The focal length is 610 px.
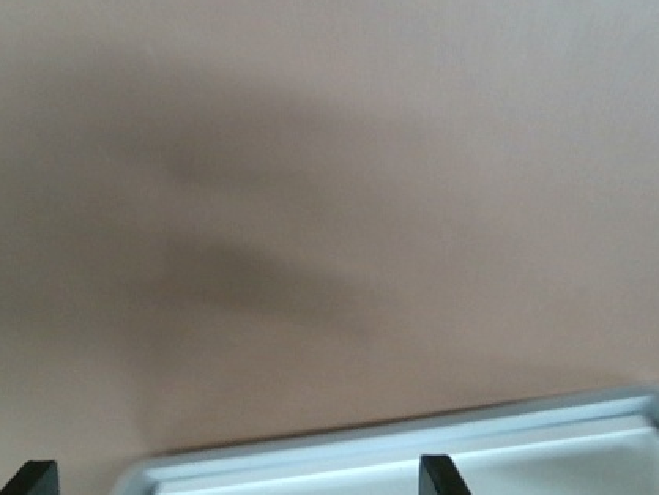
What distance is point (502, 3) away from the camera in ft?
0.812

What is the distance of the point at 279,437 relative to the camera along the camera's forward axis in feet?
1.073

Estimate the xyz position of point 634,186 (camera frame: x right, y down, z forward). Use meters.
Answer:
(0.129, -0.026, 0.270)

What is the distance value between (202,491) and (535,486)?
160mm

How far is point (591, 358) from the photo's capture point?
300 mm

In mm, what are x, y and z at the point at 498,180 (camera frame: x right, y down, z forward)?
(73, -29, 272)

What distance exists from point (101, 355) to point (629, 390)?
0.861ft

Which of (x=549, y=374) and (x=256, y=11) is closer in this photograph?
(x=256, y=11)

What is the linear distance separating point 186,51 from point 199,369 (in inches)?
6.27

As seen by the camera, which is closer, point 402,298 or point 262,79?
point 262,79

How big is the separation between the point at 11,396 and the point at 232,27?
236 mm

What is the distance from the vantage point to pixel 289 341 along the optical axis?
30.7cm

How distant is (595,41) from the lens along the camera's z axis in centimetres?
25.0

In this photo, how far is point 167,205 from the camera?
286 millimetres

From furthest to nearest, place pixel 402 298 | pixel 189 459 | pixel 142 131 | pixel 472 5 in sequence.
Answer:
pixel 189 459 → pixel 402 298 → pixel 142 131 → pixel 472 5

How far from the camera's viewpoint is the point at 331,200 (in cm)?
28.0

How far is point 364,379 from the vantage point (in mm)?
311

